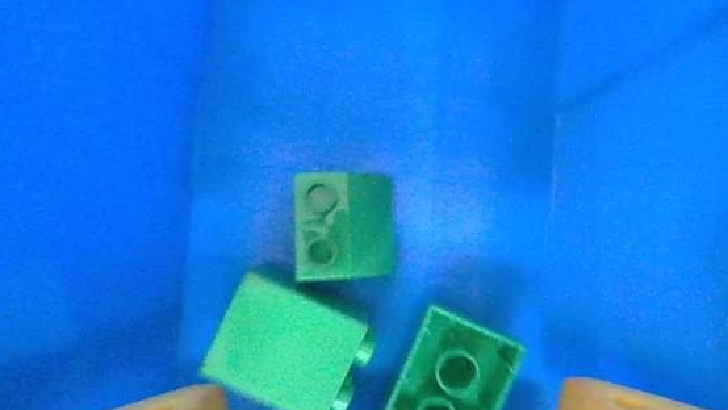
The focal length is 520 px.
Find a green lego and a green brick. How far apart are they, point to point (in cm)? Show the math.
Green lego: pixel (460, 368), depth ≈ 16.1 cm
Green brick: pixel (288, 343), depth ≈ 14.7 cm
Offset in the image plane ≈ 5.2 cm
Depth offset = 16.1 − 14.7 = 1.4 cm
Total distance = √(offset in the image plane² + depth offset²) = √(5.2² + 1.4²) = 5.4 cm
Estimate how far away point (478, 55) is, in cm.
18.3
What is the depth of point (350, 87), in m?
0.179
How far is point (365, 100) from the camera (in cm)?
18.0
